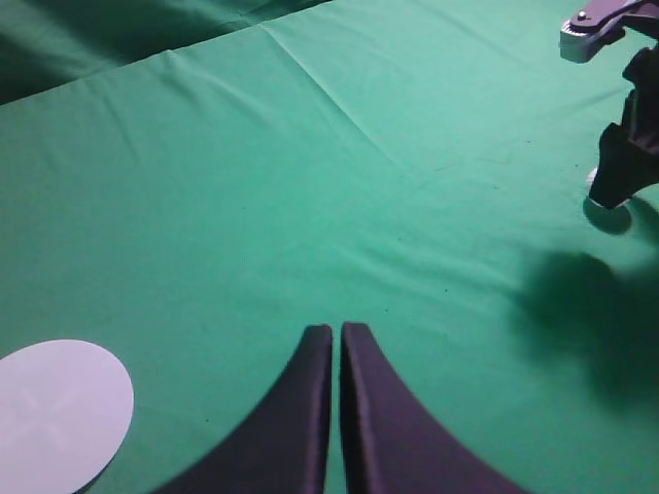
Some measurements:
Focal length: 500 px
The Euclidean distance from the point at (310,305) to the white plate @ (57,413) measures 7.7 in.
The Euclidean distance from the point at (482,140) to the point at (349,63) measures 7.9 in.
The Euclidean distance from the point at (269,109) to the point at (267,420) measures 20.9 in.
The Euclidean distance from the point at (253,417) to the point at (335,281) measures 13.8 in.
